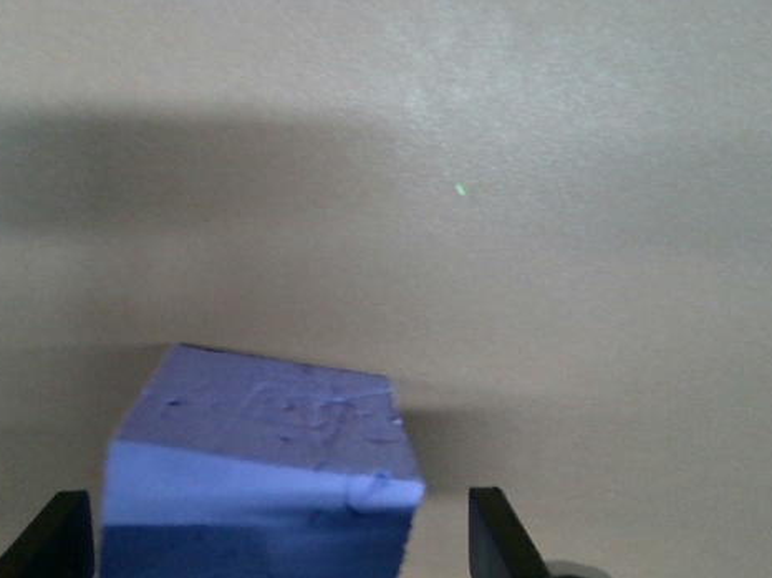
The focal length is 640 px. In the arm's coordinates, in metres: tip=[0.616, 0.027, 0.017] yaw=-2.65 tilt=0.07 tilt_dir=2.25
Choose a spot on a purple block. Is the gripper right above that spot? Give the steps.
Purple block: pixel (262, 497)
Spot straight below the gripper: (281, 497)
Error right in the image ≈ -0.002 m
Error up in the image ≈ 0.022 m
Image right, in the arm's axes = (cos(yaw), sin(yaw)) = (cos(-2.65), sin(-2.65)) = (-0.882, -0.472)
Image up, in the arm's axes = (-sin(yaw), cos(yaw)) = (0.472, -0.882)
Move = error right × image right + error up × image up = -0.002 × (-0.882, -0.472) + 0.022 × (0.472, -0.882) = (0.012, -0.018) m
New position = tip + move = (0.616, 0.027) + (0.012, -0.018) = (0.628, 0.009) m
Distance to move = √(0.012² + (-0.018)²) = 0.022 m
Lined up (within 0.02 m)? 0.022 ≥ 0.02, so no
